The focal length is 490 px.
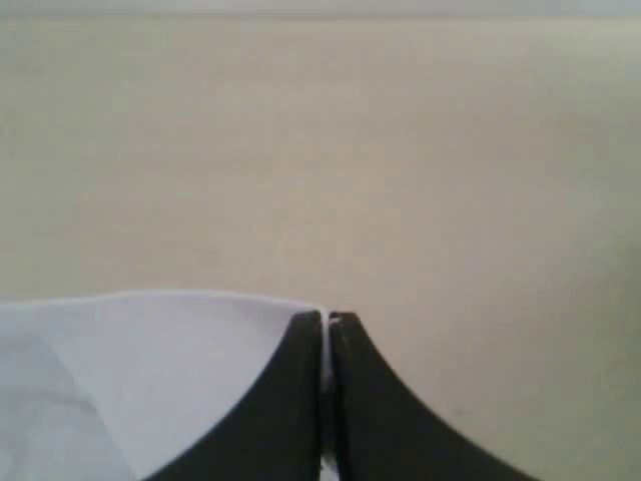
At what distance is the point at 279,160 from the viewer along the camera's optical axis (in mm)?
283

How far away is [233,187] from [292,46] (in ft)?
0.354

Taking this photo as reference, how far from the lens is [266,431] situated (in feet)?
0.230

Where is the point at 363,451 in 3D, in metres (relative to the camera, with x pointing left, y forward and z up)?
(-0.006, 0.064, -0.030)

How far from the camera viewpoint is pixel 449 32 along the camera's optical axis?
0.336 meters

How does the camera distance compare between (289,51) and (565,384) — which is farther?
(289,51)

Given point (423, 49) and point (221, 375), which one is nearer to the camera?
point (221, 375)

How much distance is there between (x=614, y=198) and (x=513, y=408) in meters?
0.142

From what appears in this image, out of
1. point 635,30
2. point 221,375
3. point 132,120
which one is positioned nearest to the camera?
point 221,375

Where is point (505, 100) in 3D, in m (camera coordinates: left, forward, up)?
(-0.119, 0.317, 0.075)

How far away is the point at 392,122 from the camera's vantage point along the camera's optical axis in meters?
0.302

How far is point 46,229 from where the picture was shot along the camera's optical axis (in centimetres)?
25.3

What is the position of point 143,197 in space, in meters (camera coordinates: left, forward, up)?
(0.094, 0.265, 0.011)

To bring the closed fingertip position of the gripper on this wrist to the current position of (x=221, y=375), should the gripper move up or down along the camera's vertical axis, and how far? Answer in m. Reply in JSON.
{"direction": "down", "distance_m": 0.040}

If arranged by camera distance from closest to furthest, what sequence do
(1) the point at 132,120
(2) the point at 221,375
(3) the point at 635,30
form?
1. (2) the point at 221,375
2. (1) the point at 132,120
3. (3) the point at 635,30

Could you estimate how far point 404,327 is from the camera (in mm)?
250

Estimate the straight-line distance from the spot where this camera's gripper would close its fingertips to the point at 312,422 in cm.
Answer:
4.5

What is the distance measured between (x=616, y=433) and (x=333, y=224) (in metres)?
0.171

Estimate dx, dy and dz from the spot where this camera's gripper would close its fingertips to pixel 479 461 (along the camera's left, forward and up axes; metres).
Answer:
(-0.018, -0.059, 0.002)

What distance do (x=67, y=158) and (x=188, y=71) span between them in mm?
87

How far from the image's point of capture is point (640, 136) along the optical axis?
1.034 feet

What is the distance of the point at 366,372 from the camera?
3.44 inches

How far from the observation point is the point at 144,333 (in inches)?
9.21

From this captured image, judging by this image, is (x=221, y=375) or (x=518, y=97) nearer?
(x=221, y=375)

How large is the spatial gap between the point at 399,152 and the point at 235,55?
0.119 m

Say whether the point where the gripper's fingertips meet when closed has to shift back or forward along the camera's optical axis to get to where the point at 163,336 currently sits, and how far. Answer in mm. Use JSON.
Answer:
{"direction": "forward", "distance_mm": 114}

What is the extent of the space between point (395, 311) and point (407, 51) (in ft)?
0.571
